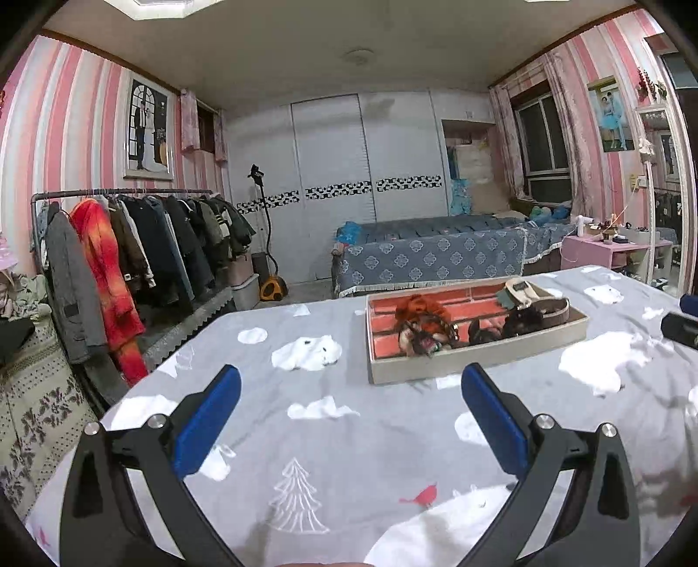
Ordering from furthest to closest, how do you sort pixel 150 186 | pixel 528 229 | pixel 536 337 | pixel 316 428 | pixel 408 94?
pixel 408 94, pixel 150 186, pixel 528 229, pixel 536 337, pixel 316 428

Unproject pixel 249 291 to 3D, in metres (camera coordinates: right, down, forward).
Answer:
(-1.130, 0.054, 2.901)

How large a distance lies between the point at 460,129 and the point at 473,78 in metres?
0.874

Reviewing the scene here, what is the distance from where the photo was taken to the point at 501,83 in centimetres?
240.8

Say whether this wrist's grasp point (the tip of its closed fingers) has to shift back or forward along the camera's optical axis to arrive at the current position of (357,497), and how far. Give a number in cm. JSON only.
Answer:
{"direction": "forward", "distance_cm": 2.9}

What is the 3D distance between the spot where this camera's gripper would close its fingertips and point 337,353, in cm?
26.0

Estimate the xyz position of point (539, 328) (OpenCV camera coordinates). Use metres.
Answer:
(0.265, 0.059, 0.302)

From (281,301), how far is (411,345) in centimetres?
288.6

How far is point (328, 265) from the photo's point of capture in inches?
142.90

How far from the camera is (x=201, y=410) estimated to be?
0.235ft

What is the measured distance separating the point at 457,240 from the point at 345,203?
216.9 cm

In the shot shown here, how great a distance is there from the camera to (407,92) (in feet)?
9.656

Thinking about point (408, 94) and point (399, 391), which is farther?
point (408, 94)

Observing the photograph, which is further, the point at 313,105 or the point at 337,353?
the point at 313,105

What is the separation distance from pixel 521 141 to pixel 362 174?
2.326 metres

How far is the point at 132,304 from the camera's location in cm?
94.8

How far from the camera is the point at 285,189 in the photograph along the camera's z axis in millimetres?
3361

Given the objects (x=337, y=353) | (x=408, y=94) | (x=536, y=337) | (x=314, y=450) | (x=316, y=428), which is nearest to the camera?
(x=314, y=450)

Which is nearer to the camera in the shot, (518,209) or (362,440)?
(362,440)

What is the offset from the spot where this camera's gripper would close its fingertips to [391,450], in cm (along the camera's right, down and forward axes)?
(3.7, 11.0, 7.4)

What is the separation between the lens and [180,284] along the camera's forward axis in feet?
4.849

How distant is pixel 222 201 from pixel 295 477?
100.89 inches

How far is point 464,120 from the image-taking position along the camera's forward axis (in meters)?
3.023

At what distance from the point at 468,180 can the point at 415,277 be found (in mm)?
2638

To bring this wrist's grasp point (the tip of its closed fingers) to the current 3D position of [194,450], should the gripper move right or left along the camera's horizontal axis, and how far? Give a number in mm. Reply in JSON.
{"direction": "left", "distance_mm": 47}

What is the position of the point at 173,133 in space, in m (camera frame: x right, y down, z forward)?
(-1.802, -1.567, 1.974)

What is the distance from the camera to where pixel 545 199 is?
8.622ft
